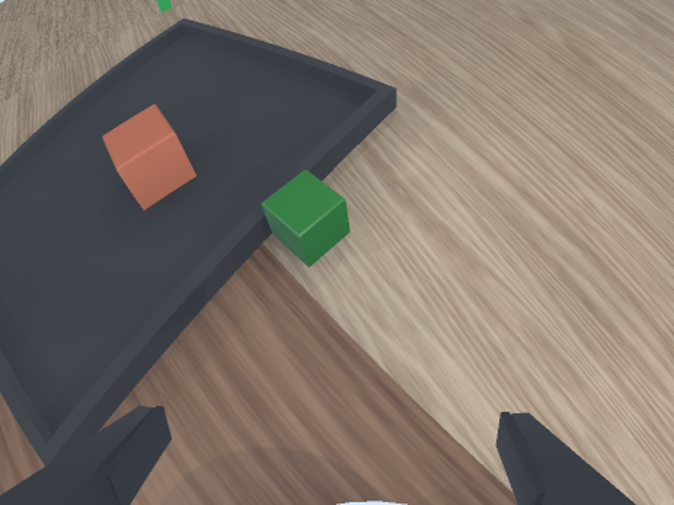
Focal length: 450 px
Looking at this photo, what's the depth of the surface at (345, 136)? I need it in inches. 8.2 inches
Looking at this photo, what's the depth of the surface at (58, 56)? I need it in inches. 73.2 inches
Looking at this photo, what's the depth of the block at (307, 217)? I need it in inches. 6.8 inches
Looking at this photo, what's the depth of the tray at (111, 259)? I need it in inches. 7.8 inches
